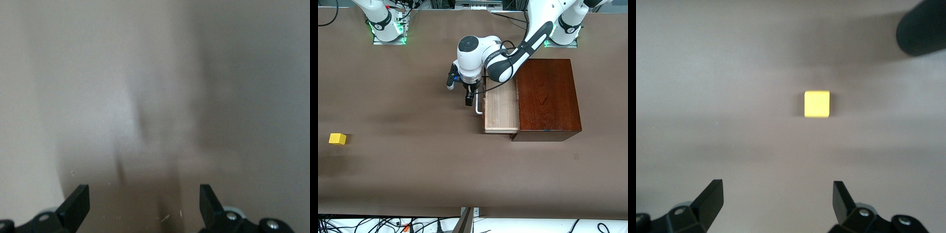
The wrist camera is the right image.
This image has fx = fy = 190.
forward gap from fingertips along the approach axis to the black cylinder near (924,29) - 13.1cm
left-right and up-down from the tool axis to the black cylinder near (924,29) - right: 20.8cm, then up: 17.6cm
